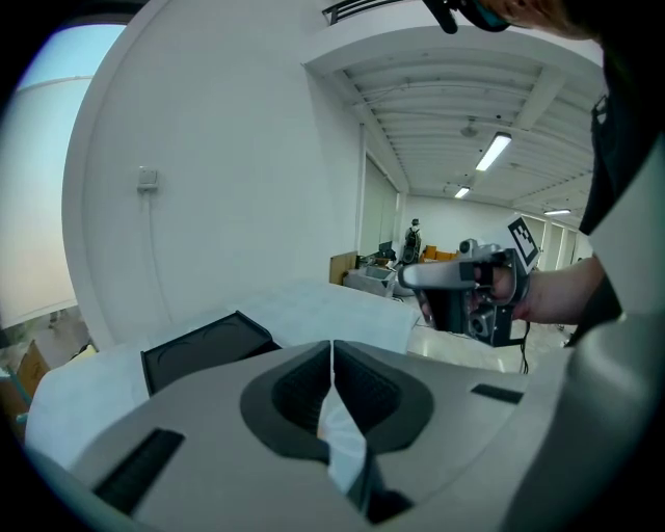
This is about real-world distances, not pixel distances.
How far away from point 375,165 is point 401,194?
2.189m

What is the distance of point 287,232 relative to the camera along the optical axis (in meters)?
1.052

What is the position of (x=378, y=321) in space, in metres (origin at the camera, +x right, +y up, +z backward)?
(0.151, -0.183, -0.478)

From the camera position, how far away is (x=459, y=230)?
3.976 metres

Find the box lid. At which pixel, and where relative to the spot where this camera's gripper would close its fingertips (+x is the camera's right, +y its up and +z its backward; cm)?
(203, 348), offset (-25.8, -10.9, -12.2)

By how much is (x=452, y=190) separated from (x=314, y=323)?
5326mm

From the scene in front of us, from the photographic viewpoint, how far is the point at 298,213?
1111mm

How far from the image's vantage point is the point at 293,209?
3.469ft

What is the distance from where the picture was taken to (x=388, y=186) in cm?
345.9

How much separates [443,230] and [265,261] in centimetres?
518.4

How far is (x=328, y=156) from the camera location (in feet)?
4.195

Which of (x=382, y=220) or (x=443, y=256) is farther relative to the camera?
(x=443, y=256)

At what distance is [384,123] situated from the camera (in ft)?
5.839

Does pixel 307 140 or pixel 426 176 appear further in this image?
pixel 426 176

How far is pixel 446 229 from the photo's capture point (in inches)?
164.23

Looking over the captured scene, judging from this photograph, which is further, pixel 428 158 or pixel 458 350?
pixel 428 158

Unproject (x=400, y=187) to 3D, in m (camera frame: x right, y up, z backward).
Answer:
(2.014, 2.279, -4.109)

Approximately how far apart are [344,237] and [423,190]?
4253 millimetres
